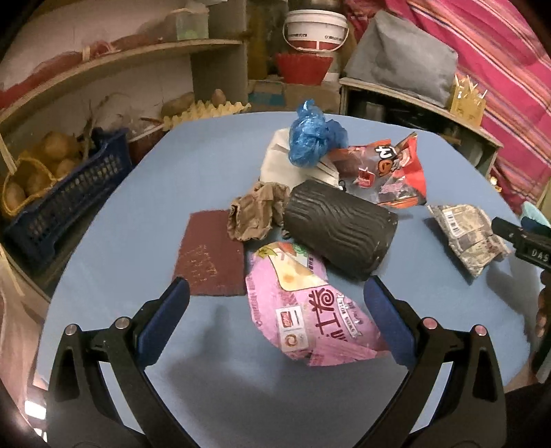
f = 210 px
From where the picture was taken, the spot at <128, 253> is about one hundred seventy-five millimetres away.
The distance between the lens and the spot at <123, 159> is three hundred sixty-two millimetres.
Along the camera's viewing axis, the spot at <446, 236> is one hundred seventy-one millimetres out.
